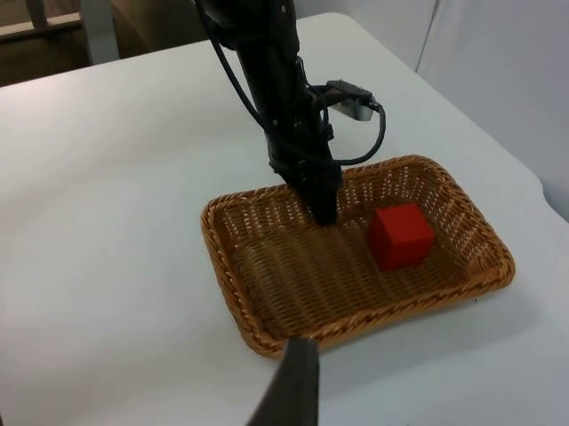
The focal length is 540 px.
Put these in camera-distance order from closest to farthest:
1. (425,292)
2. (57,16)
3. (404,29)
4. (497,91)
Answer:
(425,292) < (497,91) < (404,29) < (57,16)

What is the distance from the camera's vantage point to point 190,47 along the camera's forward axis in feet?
2.86

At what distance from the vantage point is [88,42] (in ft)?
4.14

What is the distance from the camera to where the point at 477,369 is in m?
0.55

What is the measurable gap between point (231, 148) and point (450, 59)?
0.36 metres

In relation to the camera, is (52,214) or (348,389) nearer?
(348,389)

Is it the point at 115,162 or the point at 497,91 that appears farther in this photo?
the point at 497,91

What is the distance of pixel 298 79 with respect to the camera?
19.61 inches

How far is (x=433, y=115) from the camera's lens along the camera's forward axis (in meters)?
0.82

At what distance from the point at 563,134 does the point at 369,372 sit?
404 mm

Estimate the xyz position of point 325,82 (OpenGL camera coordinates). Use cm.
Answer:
(6.6, 22.8, -84.2)

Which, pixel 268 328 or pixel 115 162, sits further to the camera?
pixel 115 162

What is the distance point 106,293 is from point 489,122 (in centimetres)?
57.4

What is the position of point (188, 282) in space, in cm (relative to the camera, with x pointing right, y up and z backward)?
(-10.2, -5.9, -58.5)

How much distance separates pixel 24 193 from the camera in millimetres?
645

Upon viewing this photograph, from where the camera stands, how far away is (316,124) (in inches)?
20.45

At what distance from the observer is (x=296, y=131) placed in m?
0.52

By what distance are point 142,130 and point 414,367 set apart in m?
0.46

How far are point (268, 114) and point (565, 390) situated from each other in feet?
1.32

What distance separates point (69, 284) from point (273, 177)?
10.94 inches

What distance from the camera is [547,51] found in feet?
2.18

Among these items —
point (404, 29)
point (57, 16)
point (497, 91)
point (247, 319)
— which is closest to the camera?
point (247, 319)

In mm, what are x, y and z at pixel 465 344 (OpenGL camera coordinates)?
(190, -122, -569)
